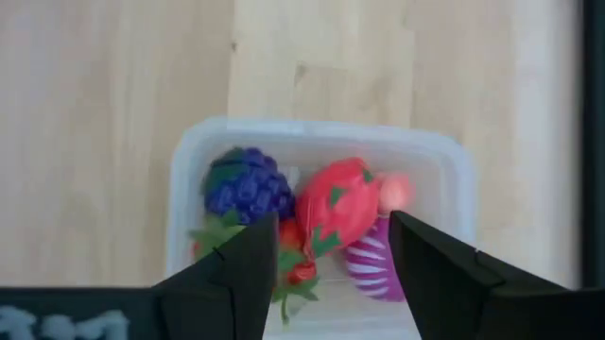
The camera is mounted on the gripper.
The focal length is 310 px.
Depth estimate for point (423, 164), please. Spell it out. -> Twenty centimetres.
Depth estimate for point (259, 78), please. Spell it out. -> Twenty-two centimetres.
Depth estimate for point (410, 201), please. Spell it out. -> Twenty-one centimetres.
Depth estimate for point (416, 25), please. Spell it out. -> Twenty-four centimetres.
Depth estimate for point (283, 177), please. Spell it out. -> Nineteen centimetres.
Depth estimate for point (198, 50), please. Spell it out. -> Twenty-one centimetres.
Estimate the distance between the camera and point (404, 232). Spell it out. -> Nine centimetres.
